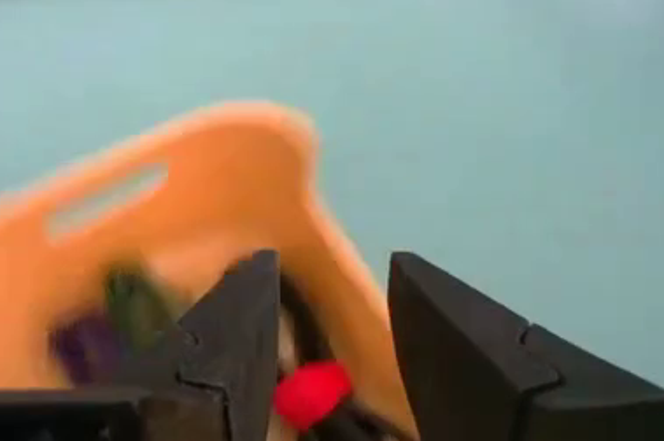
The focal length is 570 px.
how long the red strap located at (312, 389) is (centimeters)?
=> 3.0 cm.
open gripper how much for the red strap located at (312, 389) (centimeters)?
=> 2.0 cm.
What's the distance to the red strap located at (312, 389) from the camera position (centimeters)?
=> 22.0 cm.
